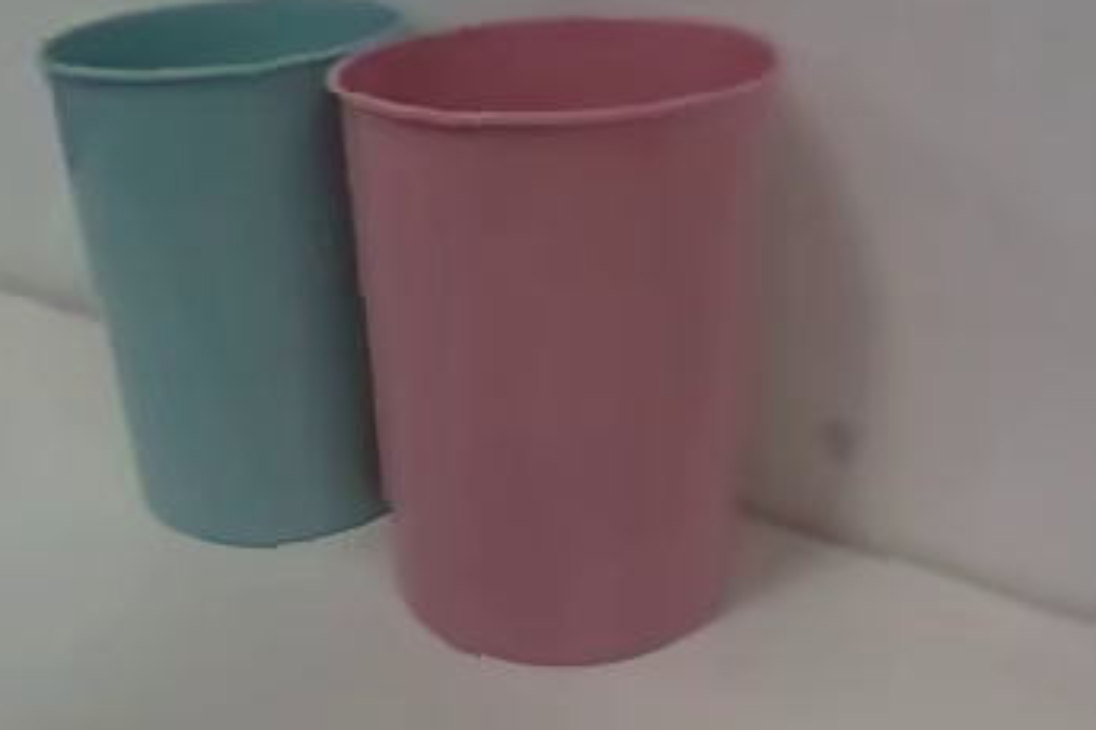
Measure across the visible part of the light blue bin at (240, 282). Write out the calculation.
Actual span ≈ 26.6 cm
Opposite edges: (223, 1), (223, 543)
Apparent span = 543 − 1 = 542 px
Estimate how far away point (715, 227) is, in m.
0.428
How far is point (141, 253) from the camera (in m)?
0.531
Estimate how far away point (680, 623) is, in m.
0.514
